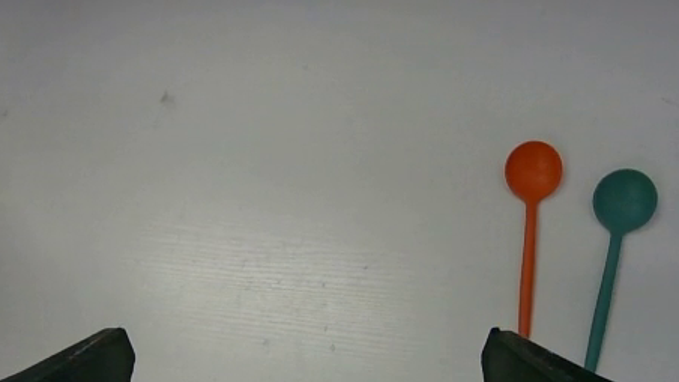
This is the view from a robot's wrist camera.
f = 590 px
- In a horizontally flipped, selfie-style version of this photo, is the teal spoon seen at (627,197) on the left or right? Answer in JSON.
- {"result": "left"}
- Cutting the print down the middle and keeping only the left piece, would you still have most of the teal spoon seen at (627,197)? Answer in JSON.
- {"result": "no"}
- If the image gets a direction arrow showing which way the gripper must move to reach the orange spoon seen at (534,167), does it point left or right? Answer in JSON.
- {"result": "right"}
